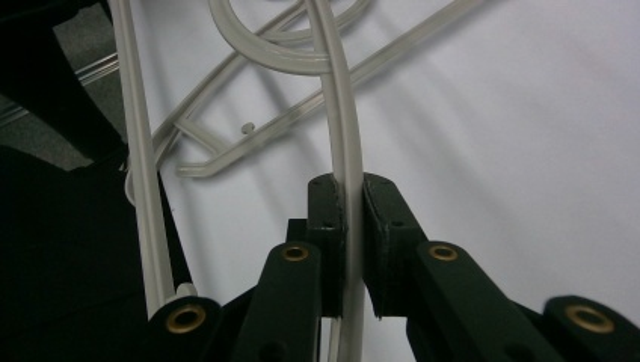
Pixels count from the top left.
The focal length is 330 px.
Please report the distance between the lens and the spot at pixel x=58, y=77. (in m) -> Approximately 0.431 m
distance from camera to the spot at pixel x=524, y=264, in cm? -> Approximately 18.5 cm
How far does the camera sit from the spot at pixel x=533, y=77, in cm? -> Approximately 23.0 cm
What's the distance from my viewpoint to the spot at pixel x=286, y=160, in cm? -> Approximately 23.2 cm
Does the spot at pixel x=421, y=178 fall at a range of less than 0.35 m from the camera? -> Yes
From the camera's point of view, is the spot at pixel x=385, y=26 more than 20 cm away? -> Yes
